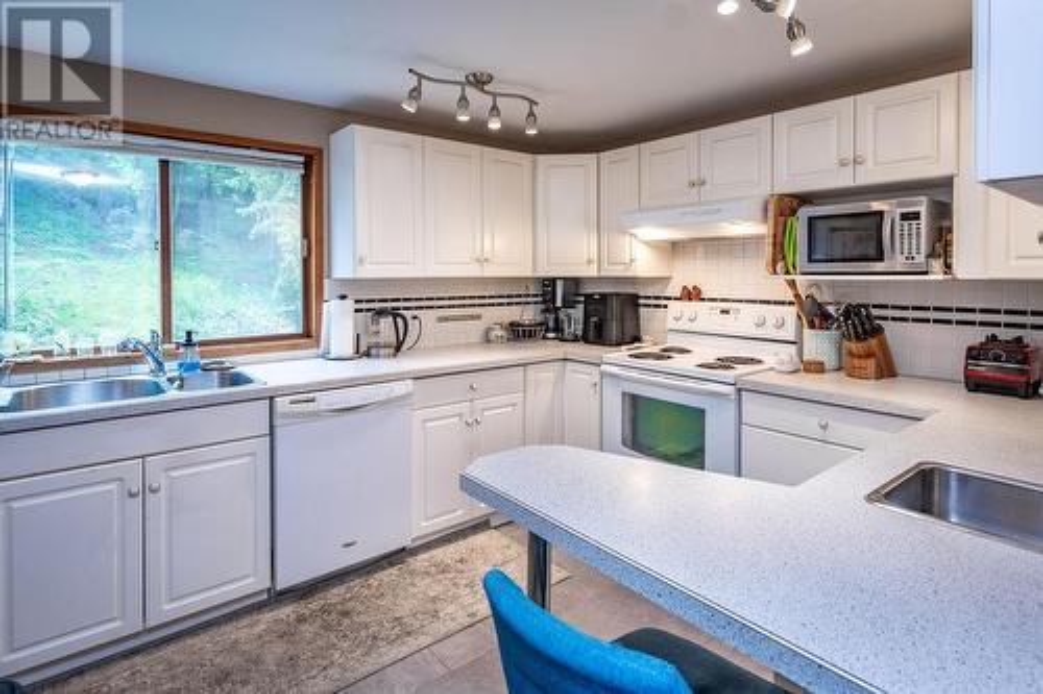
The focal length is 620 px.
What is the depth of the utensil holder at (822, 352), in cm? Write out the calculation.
Opposite edges: (828, 329), (828, 371)
Real size ~ 19.0 cm
Apparent size = 371 - 329 = 42 px
Depth = focal length * real size / apparent size = 620 * 19.0 / 42 = 280.5 cm
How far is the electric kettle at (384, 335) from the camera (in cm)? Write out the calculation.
Opposite edges: (384, 308), (384, 355)
Real size ~ 25.8 cm
Apparent size = 355 - 308 = 47 px
Depth = focal length * real size / apparent size = 620 * 25.8 / 47 = 340.3 cm
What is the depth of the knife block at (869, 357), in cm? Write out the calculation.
Opposite edges: (843, 358), (894, 358)
Real size ~ 21.4 cm
Apparent size = 894 - 843 = 51 px
Depth = focal length * real size / apparent size = 620 * 21.4 / 51 = 260.2 cm
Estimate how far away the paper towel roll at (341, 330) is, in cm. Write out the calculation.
Opposite edges: (339, 295), (341, 359)
Real size ~ 31.7 cm
Apparent size = sqrt((341 - 339)**2 + (359 - 295)**2) = 64 px
Depth = focal length * real size / apparent size = 620 * 31.7 / 64 = 307.1 cm
